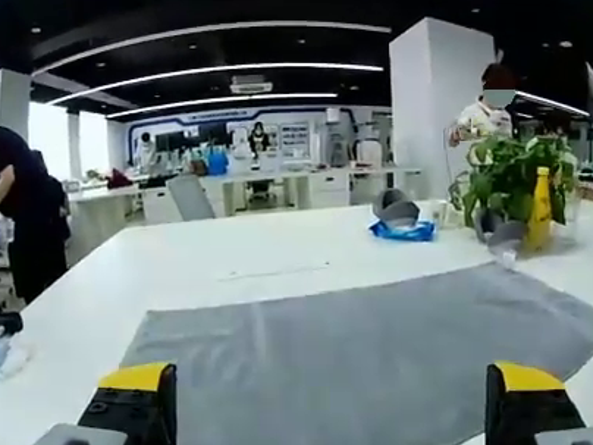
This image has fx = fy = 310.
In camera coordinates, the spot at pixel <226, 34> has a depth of 3.834 m.
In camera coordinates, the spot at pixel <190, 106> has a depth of 5.767 m.
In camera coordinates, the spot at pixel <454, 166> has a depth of 3.123 m.
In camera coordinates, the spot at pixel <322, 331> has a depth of 0.410 m.
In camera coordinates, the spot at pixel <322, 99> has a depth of 5.698 m.
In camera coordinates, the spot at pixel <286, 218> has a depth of 1.134 m.
